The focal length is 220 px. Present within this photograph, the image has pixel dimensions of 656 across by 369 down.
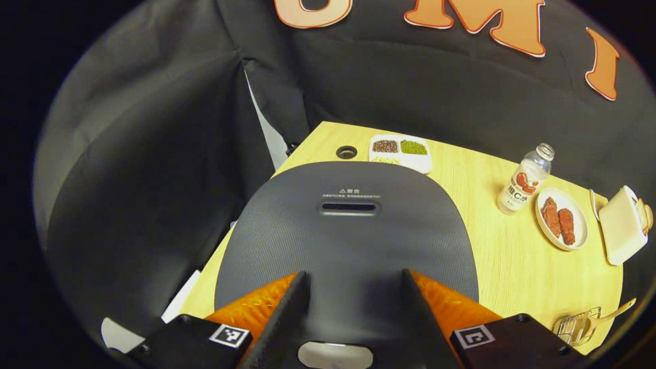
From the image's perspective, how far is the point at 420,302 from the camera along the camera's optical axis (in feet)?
0.328

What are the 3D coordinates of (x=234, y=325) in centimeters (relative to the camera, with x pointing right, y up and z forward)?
(-4.9, -7.7, 7.7)

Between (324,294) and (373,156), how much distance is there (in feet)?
1.397

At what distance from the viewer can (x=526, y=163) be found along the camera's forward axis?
0.268 metres

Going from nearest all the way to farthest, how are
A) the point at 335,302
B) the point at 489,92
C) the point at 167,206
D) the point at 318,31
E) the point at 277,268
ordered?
the point at 335,302 → the point at 277,268 → the point at 489,92 → the point at 318,31 → the point at 167,206

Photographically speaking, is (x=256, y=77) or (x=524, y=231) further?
(x=256, y=77)

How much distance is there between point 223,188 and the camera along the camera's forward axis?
3.004 ft

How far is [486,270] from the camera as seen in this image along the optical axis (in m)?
0.275

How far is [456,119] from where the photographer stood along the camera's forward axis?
500mm

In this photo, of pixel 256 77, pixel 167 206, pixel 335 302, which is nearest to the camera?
pixel 335 302

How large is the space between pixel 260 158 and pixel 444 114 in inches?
35.44

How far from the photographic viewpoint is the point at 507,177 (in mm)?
422

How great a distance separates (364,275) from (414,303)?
53 mm

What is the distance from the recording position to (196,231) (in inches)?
31.80

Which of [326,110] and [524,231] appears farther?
[326,110]

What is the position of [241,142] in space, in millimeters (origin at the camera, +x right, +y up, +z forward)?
(-402, 224, 931)

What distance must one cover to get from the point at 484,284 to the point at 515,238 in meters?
0.140

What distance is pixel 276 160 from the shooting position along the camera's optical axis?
1.231m

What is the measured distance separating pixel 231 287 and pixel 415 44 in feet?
2.070

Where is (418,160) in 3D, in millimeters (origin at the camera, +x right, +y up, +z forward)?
(217, 69, 484)

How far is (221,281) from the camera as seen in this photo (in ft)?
0.526

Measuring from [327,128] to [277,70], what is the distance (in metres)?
0.381
